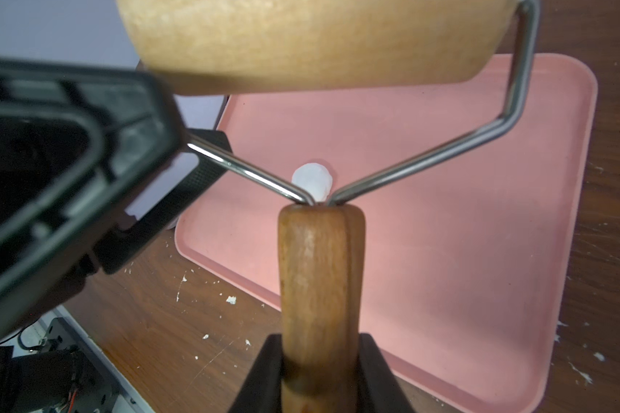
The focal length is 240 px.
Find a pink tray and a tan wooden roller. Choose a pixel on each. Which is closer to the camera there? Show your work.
Pink tray: at (469, 227), depth ≈ 21.1 cm
Tan wooden roller: at (225, 41), depth ≈ 5.9 cm
Compare the depths: 5.9 < 21.1
Closer: tan wooden roller
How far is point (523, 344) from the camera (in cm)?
17.6
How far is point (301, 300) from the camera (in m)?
0.075
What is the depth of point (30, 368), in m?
0.311
